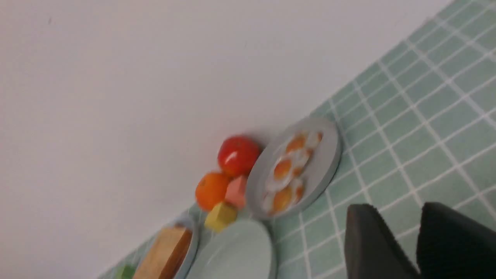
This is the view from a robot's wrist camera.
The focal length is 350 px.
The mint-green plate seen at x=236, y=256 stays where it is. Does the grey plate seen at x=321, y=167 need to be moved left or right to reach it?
left
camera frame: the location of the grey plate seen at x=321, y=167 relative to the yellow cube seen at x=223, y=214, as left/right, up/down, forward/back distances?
right by 14.8 centimeters / up by 8.4 centimeters / back by 8.9 centimeters
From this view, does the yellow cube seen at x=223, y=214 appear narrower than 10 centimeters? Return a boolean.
true
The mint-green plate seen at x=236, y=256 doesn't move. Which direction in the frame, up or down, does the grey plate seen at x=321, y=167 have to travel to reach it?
down
